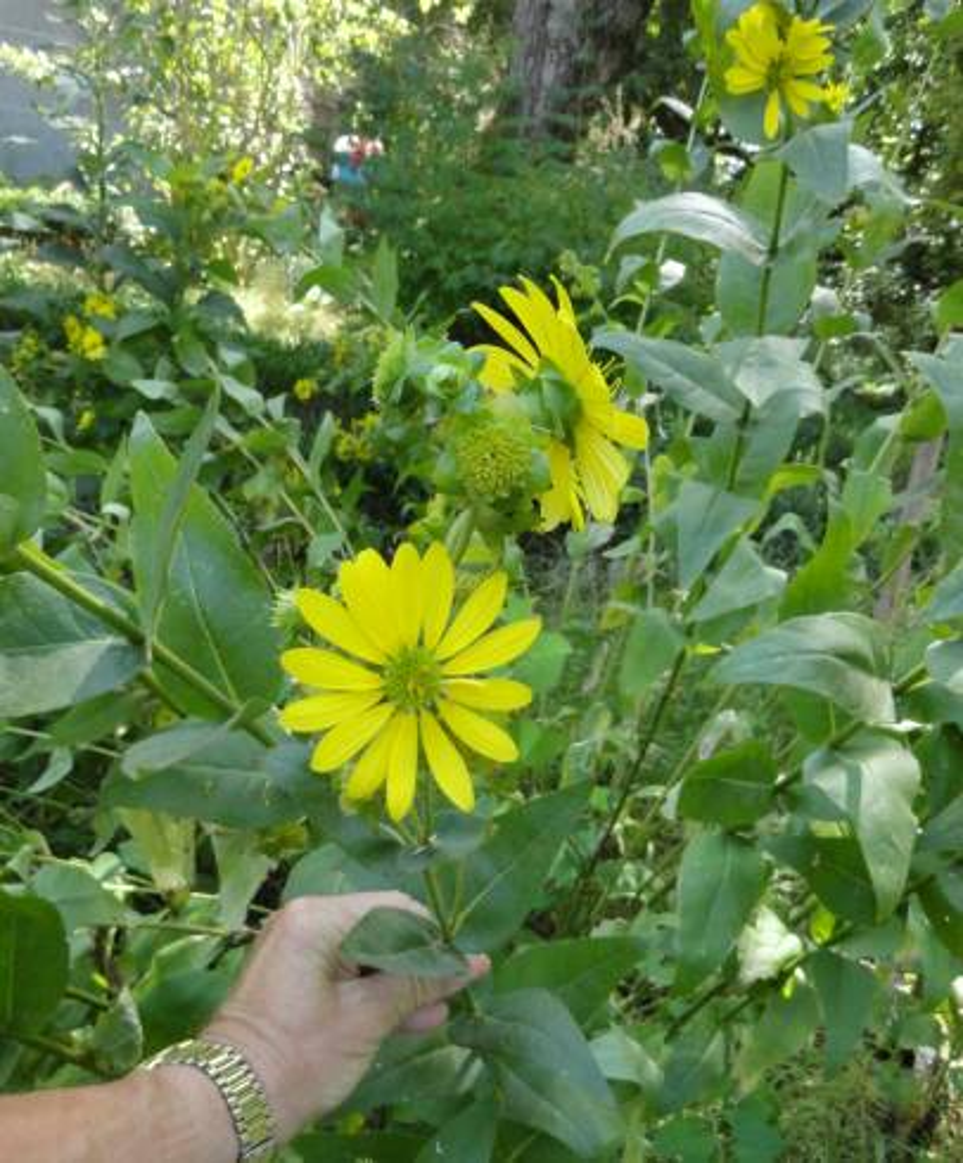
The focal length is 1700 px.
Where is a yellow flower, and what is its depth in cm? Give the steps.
Position in the image: (406, 675)
Endpoints: (392, 817), (413, 547)
Apparent span = sqrt((413 - 392)^2 + (817 - 547)^2) = 271 px
True span ≈ 9.9 cm
Depth = focal length * true span / apparent span = 1700 * 9.9 / 271 = 62.1 cm
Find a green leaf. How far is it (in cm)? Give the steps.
Position in the image: (200, 587)
Endpoints: (136, 423), (245, 701)
Apparent span = sqrt((245 - 136)^2 + (701 - 423)^2) = 299 px
True span ≈ 12.3 cm
Depth = focal length * true span / apparent span = 1700 * 12.3 / 299 = 69.9 cm
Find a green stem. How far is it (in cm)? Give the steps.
Position in the image: (131, 634)
Endpoints: (17, 549), (271, 741)
Apparent span = sqrt((271 - 17)^2 + (741 - 549)^2) = 318 px
True span ≈ 11.6 cm
Depth = focal length * true span / apparent span = 1700 * 11.6 / 318 = 62.0 cm
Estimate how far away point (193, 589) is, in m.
0.697
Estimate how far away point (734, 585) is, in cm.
80.0
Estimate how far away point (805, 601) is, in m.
0.764
